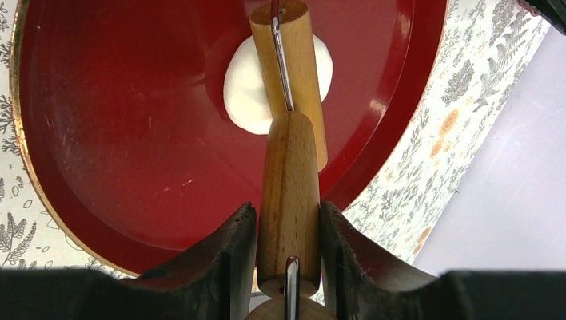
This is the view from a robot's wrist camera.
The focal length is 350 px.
Looking at this photo, what's the depth of pixel (413, 142) in cm? Leave out the unit.
Answer: 42.3
Who's farther from the camera here, pixel (136, 56) or pixel (391, 139)?
Answer: pixel (391, 139)
Let me check the distance from pixel (413, 142) to pixel (23, 319). [cm] Leave out the unit.
Answer: 43.4
Which has the larger depth value, pixel (346, 80) or pixel (267, 82)?
Answer: pixel (346, 80)
Camera distance of pixel (23, 319) in cm? Leave out the unit.
Answer: 3.1
Could you estimate how far pixel (320, 129) is from the camera in cm? Leave out the unit.
Answer: 19.1
What's the spatial distance between pixel (320, 129) and pixel (346, 80) in cm? Leave out the unit.
Answer: 10.4
how far apart pixel (136, 56) and pixel (391, 139)
[cm] Leave out the unit.
Answer: 24.4
